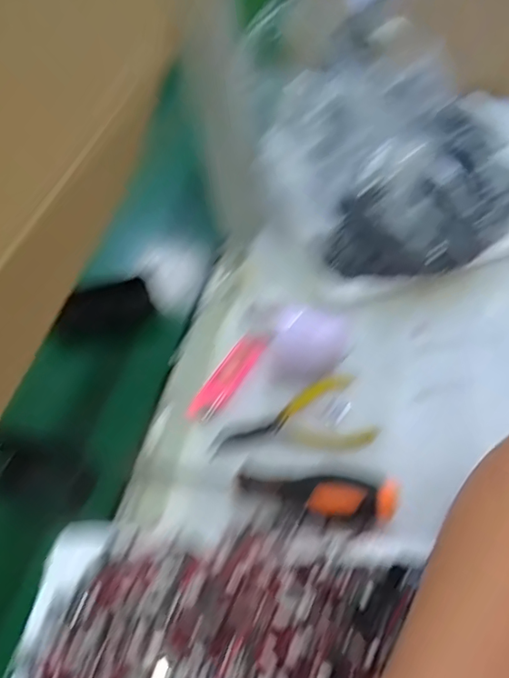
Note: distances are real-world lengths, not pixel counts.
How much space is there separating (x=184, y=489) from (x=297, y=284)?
0.651ft

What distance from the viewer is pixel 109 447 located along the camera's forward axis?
1.588ft

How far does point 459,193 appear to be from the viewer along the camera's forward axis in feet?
1.484

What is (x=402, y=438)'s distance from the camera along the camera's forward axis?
1.249 ft

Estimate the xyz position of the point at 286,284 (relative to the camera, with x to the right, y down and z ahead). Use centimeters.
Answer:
(2.8, -4.7, 47.1)

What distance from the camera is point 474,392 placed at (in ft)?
1.347

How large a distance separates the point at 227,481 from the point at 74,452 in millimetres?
162

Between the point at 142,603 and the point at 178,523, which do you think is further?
the point at 178,523

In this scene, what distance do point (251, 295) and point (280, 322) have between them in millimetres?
54

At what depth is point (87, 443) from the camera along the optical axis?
18.61 inches

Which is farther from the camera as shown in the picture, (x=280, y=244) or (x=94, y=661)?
(x=280, y=244)

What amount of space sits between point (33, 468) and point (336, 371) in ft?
0.841

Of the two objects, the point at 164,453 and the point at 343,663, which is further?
the point at 164,453

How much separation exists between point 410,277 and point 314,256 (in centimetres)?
8.3

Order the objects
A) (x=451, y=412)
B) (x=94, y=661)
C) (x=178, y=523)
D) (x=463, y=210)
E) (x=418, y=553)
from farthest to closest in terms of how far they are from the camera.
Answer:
1. (x=463, y=210)
2. (x=451, y=412)
3. (x=178, y=523)
4. (x=418, y=553)
5. (x=94, y=661)

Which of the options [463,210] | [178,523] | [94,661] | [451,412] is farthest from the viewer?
[463,210]

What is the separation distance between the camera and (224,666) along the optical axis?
0.850 feet

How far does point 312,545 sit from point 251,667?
0.266ft

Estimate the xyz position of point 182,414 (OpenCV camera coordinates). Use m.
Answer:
(-0.057, 0.060, 0.428)

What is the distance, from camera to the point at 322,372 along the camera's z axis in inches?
16.34

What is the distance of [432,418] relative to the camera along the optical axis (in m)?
0.395

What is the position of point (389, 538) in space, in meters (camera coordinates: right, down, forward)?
(0.080, 0.118, 0.319)

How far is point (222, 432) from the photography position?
406mm
